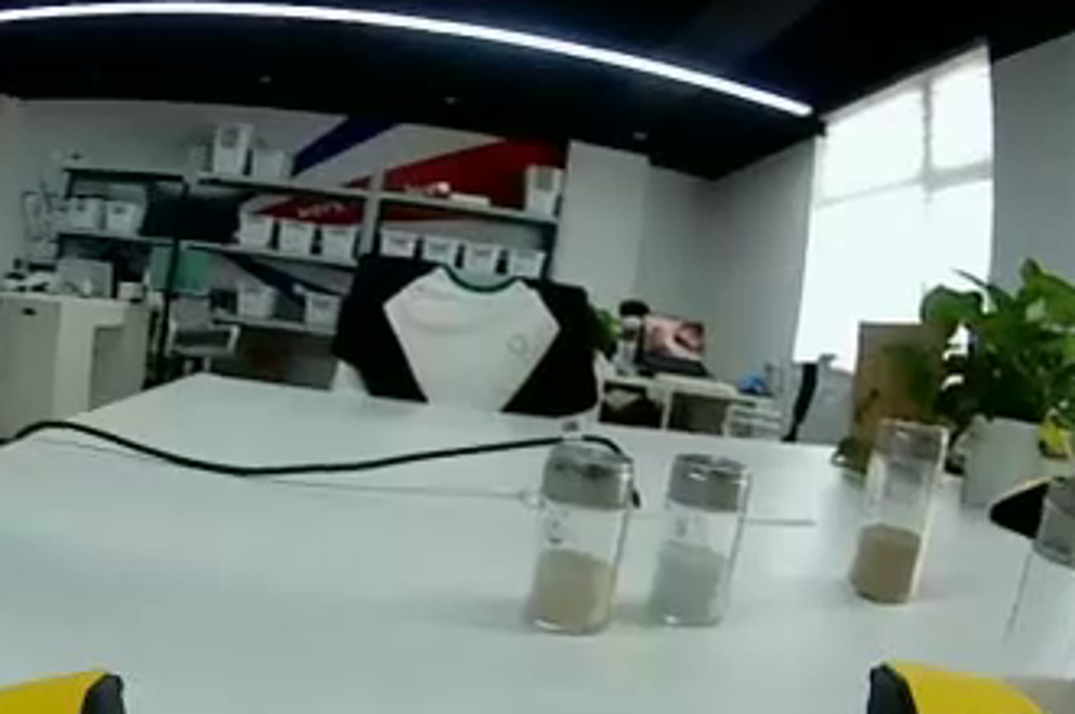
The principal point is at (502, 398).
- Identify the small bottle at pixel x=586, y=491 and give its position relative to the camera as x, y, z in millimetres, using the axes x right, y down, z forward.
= (40, 53, 321)
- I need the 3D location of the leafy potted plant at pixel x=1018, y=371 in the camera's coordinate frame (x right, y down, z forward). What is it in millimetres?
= (714, -11, 753)
